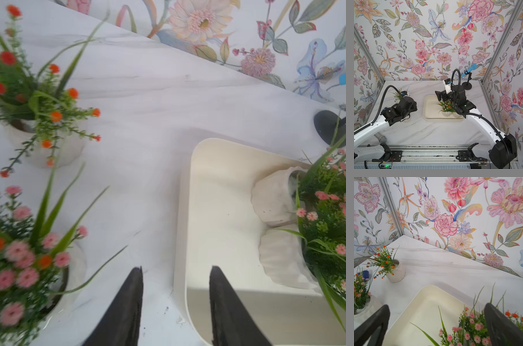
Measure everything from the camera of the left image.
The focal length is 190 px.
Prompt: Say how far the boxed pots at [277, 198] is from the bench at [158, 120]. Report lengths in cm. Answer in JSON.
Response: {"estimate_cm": 25}

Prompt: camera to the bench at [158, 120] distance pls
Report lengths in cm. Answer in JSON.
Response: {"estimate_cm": 38}

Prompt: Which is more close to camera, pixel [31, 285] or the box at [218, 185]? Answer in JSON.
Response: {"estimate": "pixel [31, 285]"}

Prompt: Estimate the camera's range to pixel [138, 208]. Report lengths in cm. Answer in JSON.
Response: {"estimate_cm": 31}

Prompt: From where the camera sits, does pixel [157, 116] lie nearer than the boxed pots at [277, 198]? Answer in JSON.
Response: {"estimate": false}

